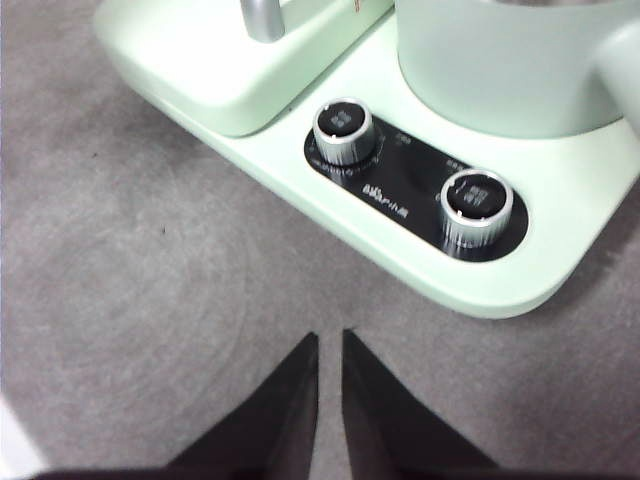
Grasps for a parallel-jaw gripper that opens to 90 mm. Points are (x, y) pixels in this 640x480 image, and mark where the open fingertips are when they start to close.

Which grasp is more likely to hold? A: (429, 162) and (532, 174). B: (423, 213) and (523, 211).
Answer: B

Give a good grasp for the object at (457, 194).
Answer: [[418, 205], [532, 222]]

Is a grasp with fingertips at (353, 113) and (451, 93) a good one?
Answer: No

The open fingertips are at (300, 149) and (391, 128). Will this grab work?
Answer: Yes

